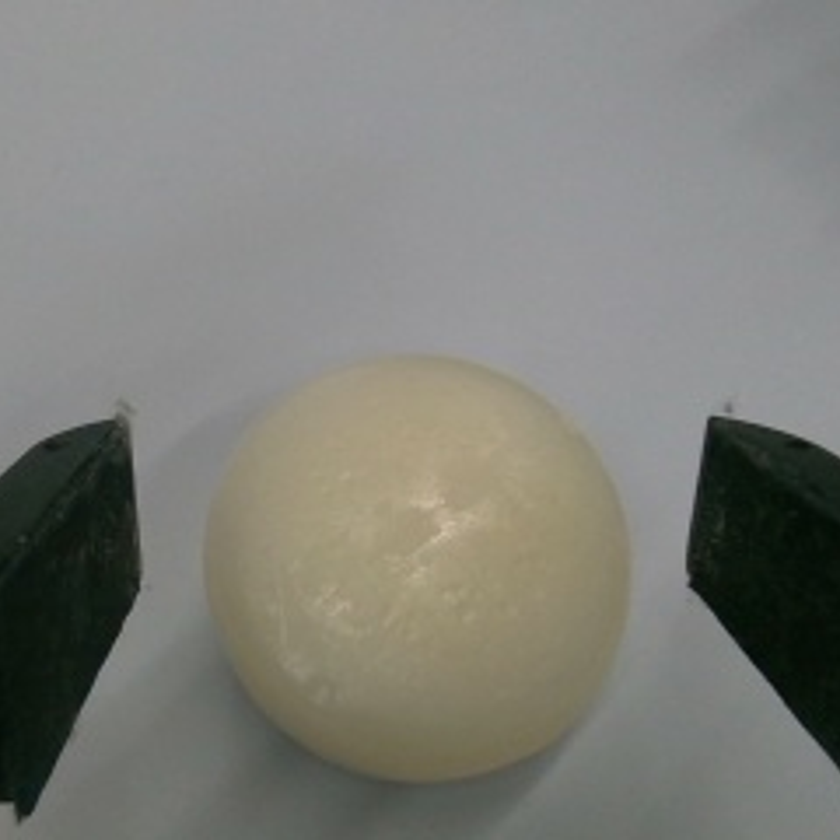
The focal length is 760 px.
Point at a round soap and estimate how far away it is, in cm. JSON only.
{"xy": [421, 547], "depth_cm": 11.1}
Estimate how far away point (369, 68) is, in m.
0.22
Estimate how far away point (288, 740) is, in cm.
13.0
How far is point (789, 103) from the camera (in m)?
0.22
